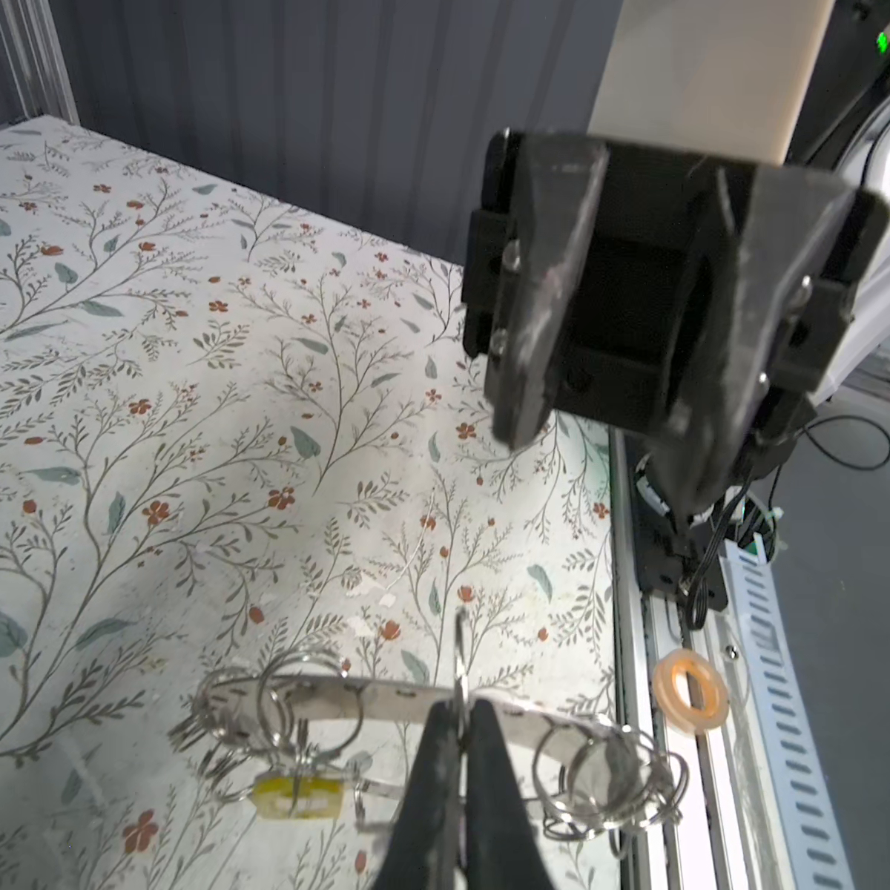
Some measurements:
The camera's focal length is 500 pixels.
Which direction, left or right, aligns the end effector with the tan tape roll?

right

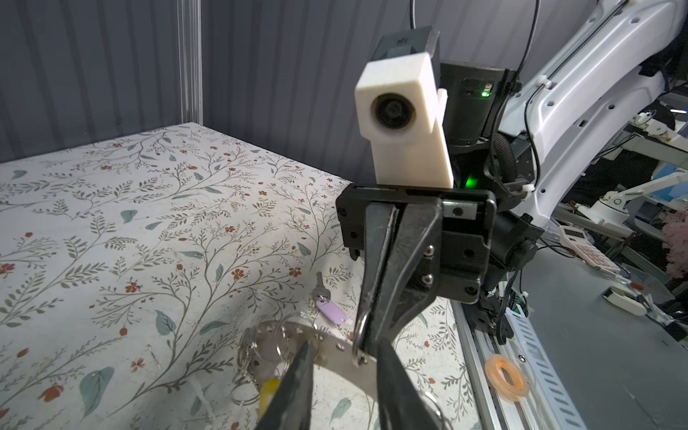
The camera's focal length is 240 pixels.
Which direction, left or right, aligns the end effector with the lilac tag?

left

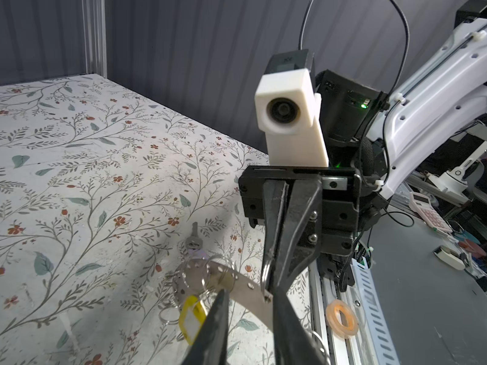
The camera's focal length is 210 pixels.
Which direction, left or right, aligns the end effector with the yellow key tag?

left

